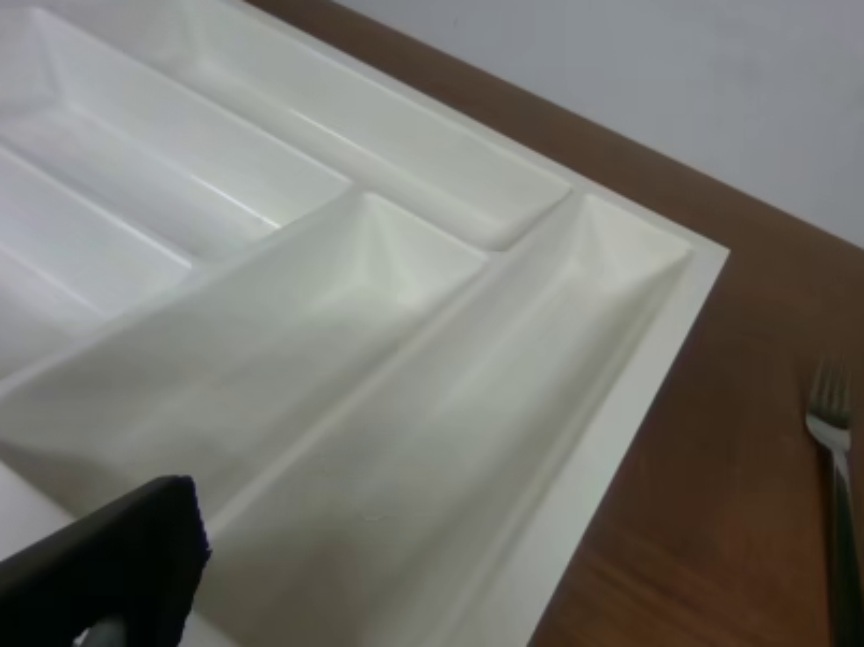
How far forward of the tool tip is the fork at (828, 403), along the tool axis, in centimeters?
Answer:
About 26.0 centimeters, forward only.
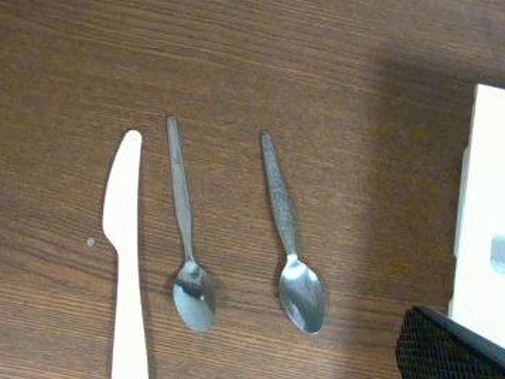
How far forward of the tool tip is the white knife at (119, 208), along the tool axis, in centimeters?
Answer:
About 19.2 centimeters, forward only.
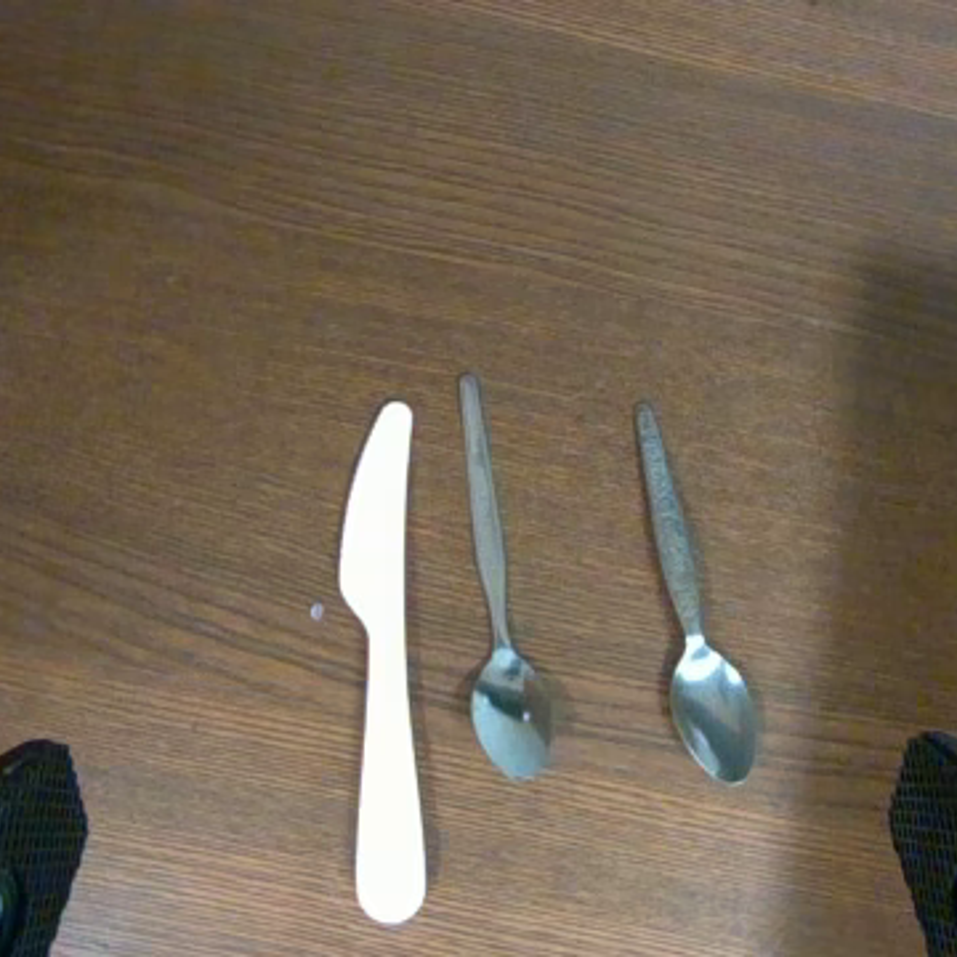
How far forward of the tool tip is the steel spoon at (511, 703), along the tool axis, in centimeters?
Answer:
About 16.2 centimeters, forward only.
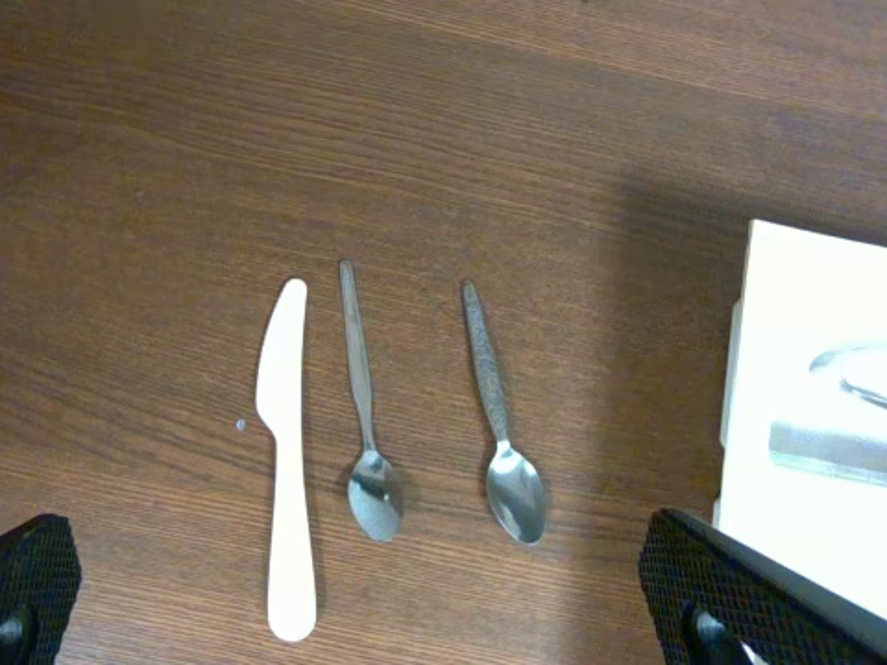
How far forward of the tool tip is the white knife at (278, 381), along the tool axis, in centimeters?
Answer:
About 19.2 centimeters, forward only.
